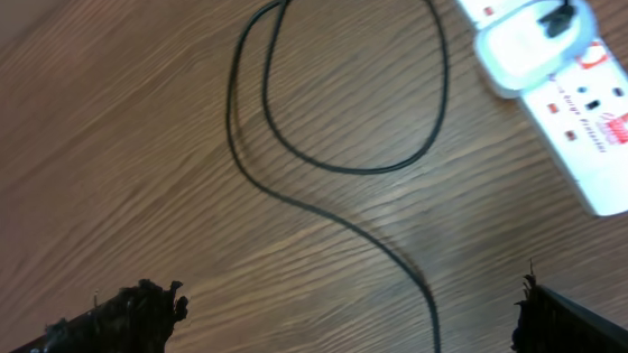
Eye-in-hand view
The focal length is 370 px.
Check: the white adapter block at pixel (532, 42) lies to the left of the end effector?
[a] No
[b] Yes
[a] No
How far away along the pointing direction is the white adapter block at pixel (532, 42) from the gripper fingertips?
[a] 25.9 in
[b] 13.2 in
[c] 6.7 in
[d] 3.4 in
[c] 6.7 in
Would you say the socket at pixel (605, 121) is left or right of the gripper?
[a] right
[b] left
[a] right
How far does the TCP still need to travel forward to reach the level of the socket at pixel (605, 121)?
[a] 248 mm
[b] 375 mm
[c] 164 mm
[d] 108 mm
[c] 164 mm
